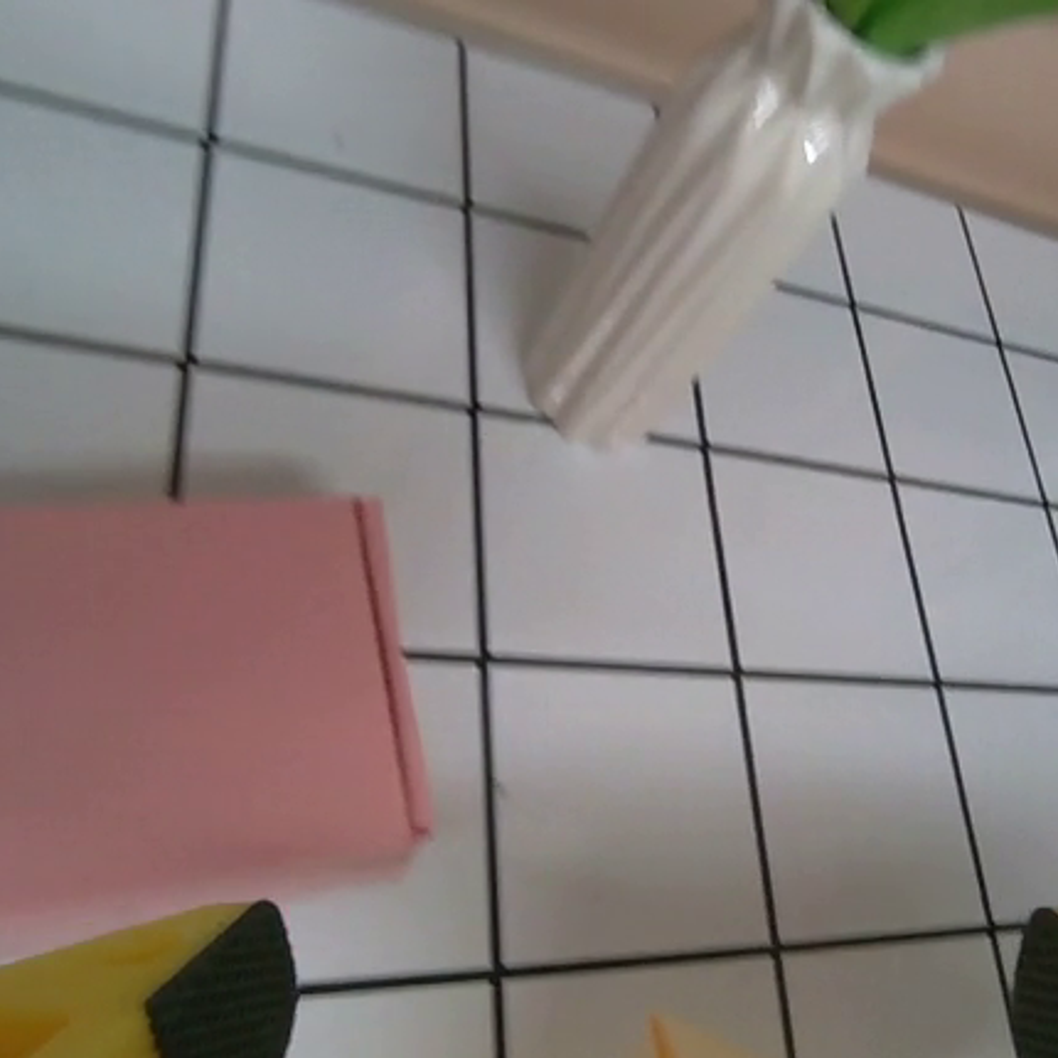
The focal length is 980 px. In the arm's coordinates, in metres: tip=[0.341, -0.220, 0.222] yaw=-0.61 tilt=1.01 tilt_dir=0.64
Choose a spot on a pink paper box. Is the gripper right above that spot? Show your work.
Pink paper box: pixel (134, 712)
Where the gripper would land: (302, 1041)
Error right in the image ~ -0.058 m
Error up in the image ~ 0.071 m
Image right, in the arm's axes = (cos(yaw), sin(yaw)) = (cos(-0.61), sin(-0.61)) = (0.820, -0.573)
Image up, in the arm's axes = (-sin(yaw), cos(yaw)) = (0.573, 0.820)
Move = error right * image right + error up * image up = -0.058 * (0.820, -0.573) + 0.071 * (0.573, 0.820) = (-0.007, 0.091) m
Target = tip + move = (0.341, -0.220) + (-0.007, 0.091) = (0.334, -0.129) m
Length of the move = sqrt((-0.007)**2 + 0.091**2) = 0.091 m
Lined up (within 0.02 m)? 0.091 >= 0.02, so no
